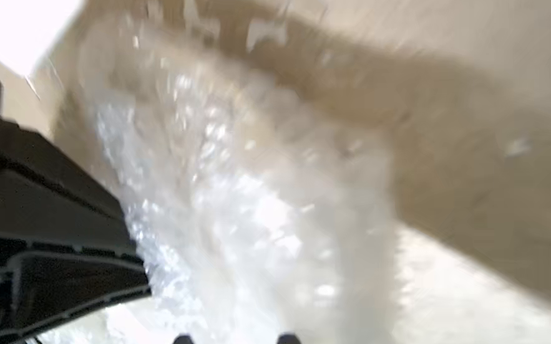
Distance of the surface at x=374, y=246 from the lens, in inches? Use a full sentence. Seen from the camera, the surface at x=374, y=246 lies at a depth of 5.2 in.
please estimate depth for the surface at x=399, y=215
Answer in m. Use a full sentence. The surface at x=399, y=215 is at a depth of 0.127 m.
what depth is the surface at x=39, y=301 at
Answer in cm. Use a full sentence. From where the picture was taken, the surface at x=39, y=301 is about 15.2 cm away.
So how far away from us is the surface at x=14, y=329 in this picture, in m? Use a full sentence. Looking through the camera, the surface at x=14, y=329 is about 0.144 m away.
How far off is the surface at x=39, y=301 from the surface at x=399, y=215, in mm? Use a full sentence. As the crow flies, the surface at x=399, y=215 to the surface at x=39, y=301 is 129 mm.
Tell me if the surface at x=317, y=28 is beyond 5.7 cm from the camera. Yes.
